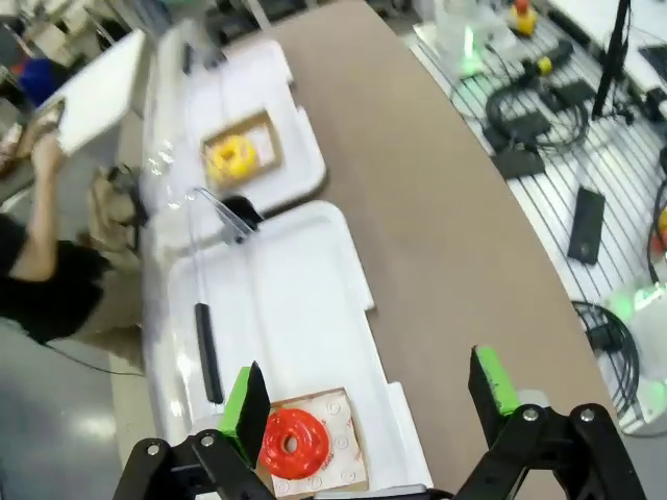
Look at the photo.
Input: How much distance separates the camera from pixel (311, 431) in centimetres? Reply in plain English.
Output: Judging by eye, pixel (311, 431) is 41.2 cm from the camera.
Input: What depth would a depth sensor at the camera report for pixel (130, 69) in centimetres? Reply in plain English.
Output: The camera sees pixel (130, 69) at a depth of 103.0 cm.
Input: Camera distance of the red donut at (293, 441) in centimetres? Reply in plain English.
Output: The camera sees the red donut at (293, 441) at a depth of 42.7 cm.
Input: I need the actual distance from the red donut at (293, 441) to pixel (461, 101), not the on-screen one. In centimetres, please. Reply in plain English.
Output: Pixel (461, 101) lies at a distance from the red donut at (293, 441) of about 75.5 cm.
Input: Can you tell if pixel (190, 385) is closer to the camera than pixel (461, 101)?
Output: yes
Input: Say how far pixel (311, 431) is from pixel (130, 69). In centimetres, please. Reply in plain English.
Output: Pixel (311, 431) and pixel (130, 69) are 122.1 cm apart.
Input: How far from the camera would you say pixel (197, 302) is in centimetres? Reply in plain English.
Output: The estimated depth of pixel (197, 302) from the camera is 33.0 cm.
